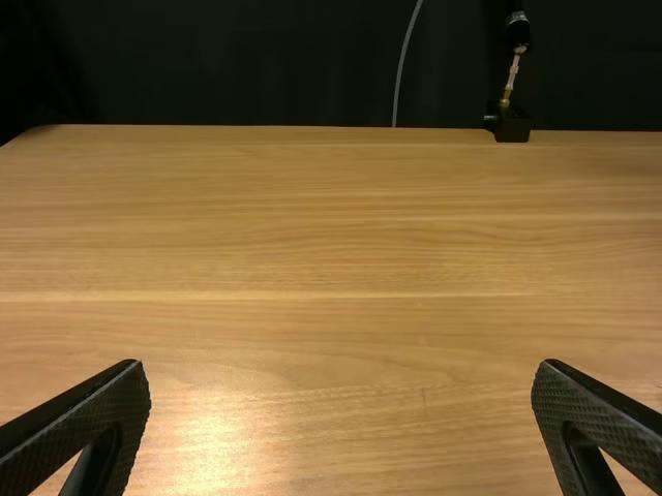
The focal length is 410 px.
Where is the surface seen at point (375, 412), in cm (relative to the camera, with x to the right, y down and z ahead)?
(2.5, 9.9, 23.8)

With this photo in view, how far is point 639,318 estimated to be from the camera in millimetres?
302

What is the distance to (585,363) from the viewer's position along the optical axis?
0.269 meters

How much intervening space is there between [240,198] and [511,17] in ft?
1.437

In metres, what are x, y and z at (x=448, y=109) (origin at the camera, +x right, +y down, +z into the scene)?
(0.176, -0.212, 0.624)

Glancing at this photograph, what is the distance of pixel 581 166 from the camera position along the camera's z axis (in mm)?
509

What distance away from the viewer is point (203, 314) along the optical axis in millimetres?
297

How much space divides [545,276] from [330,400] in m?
0.215

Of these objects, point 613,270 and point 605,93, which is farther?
point 605,93

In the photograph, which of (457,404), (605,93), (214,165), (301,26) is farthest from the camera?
(605,93)

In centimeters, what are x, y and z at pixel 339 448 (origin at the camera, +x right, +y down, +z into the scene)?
(0.3, 11.2, 22.1)

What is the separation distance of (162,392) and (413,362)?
159 mm

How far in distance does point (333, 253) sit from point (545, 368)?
11.16 inches

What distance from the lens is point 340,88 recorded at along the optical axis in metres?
0.606

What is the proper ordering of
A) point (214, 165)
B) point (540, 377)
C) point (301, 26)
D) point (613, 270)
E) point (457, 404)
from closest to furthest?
point (540, 377)
point (457, 404)
point (613, 270)
point (214, 165)
point (301, 26)

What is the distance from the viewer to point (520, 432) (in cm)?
23.0

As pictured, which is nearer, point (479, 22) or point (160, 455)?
point (160, 455)

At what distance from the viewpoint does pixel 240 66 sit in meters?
0.586

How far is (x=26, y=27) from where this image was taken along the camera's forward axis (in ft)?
1.799

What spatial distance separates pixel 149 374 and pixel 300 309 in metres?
0.110

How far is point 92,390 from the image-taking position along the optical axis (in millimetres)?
70

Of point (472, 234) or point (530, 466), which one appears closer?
point (530, 466)

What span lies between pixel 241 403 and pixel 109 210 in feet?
0.884
